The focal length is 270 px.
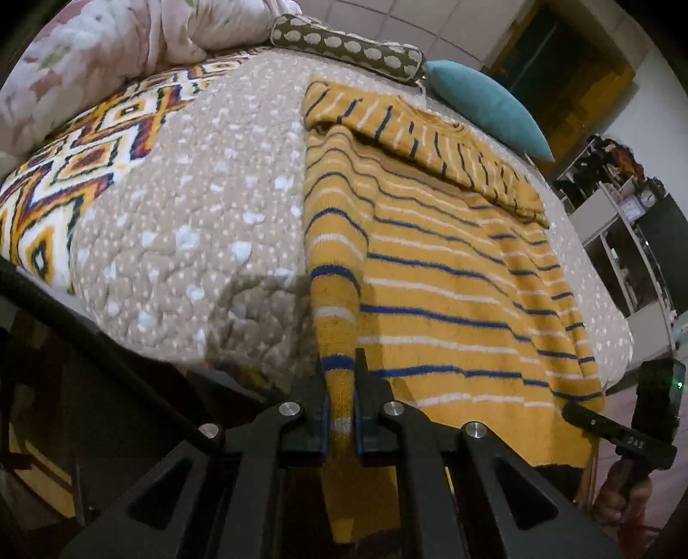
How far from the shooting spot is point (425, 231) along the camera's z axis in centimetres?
19.7

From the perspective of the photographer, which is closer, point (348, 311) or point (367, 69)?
point (348, 311)

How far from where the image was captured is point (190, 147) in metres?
0.191

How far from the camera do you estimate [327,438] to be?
69 millimetres

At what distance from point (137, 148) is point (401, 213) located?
271 mm

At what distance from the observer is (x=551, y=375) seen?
0.173 metres

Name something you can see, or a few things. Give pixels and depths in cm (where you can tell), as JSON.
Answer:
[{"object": "bed", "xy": [206, 241], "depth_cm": 15.0}, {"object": "teal pillow", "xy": [486, 107], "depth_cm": 48.0}, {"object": "sweater", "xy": [451, 279], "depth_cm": 17.8}, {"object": "pink quilt", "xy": [86, 56]}, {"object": "patterned blanket", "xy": [77, 159]}, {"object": "spotted bolster", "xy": [348, 45]}]

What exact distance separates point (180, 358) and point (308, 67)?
0.574 meters

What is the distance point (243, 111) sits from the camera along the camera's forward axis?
0.811 feet

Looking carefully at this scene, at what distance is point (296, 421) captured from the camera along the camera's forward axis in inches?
2.86

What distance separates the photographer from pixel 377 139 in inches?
9.45

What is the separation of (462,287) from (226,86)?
40.0 cm

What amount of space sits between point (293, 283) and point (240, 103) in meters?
0.268

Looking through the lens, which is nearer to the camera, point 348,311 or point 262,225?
point 348,311

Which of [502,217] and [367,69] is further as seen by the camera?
[367,69]

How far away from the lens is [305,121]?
0.816 ft

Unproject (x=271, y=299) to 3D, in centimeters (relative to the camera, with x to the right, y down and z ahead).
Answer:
(-4.1, 0.6, 15.2)

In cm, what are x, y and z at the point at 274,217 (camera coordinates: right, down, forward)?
(-4.7, -4.9, 17.5)
